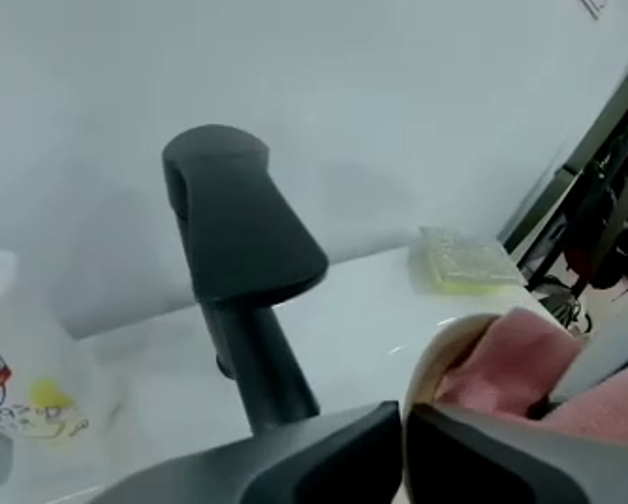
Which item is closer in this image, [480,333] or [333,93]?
[480,333]

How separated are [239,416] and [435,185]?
31.2 centimetres

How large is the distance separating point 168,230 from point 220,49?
13.8 centimetres

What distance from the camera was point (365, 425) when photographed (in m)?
0.084

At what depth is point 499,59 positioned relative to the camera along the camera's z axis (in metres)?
0.222

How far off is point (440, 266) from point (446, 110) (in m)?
0.170

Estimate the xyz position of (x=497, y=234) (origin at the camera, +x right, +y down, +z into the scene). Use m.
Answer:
(0.340, -0.038, 0.458)

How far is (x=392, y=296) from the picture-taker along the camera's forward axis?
30.0cm

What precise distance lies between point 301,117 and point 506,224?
437 millimetres

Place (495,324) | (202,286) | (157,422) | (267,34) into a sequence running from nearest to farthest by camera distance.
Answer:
(202,286) < (495,324) < (267,34) < (157,422)

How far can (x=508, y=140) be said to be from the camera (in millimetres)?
303

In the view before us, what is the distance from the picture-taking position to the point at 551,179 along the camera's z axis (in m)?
0.389

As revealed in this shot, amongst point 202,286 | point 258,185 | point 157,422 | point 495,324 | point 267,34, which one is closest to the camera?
point 202,286

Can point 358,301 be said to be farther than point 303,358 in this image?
Yes

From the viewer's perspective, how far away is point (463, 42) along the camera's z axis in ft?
0.666

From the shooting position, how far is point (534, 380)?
96 mm

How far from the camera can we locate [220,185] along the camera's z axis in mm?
84

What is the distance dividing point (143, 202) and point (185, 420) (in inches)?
6.46

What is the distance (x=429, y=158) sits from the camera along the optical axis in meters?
0.287

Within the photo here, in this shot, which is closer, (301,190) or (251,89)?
(251,89)

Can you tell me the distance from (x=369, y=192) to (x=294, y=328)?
15.5cm

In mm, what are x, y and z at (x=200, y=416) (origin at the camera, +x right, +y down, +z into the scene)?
(-94, 123, 204)

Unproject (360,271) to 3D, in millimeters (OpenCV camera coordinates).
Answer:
(50, 22, 313)
